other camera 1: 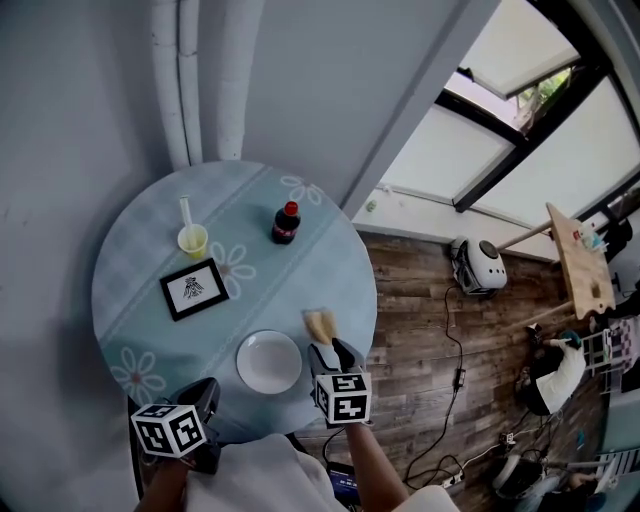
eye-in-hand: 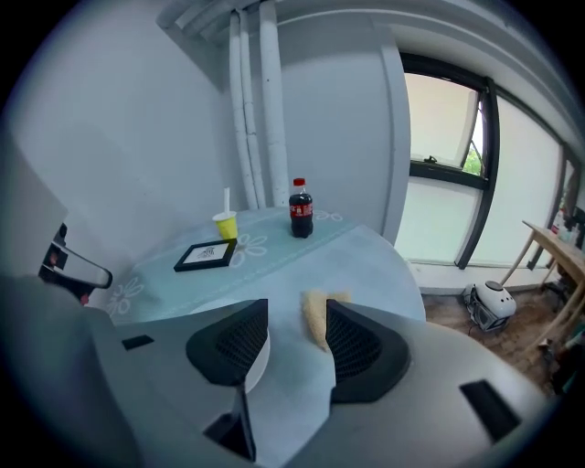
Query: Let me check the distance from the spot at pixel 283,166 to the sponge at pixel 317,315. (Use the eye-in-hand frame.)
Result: 61.0 cm or so.
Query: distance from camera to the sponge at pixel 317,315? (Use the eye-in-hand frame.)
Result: 16.2 cm.
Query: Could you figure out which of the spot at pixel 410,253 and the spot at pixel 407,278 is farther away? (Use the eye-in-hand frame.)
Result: Probably the spot at pixel 410,253.
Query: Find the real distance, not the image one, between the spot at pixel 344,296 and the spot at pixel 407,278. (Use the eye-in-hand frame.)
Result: Best guess: 15.3 cm.
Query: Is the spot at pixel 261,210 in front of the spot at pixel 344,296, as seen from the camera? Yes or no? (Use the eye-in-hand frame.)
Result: no
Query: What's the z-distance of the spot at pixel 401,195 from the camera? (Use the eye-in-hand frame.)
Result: Its depth is about 62.0 cm.
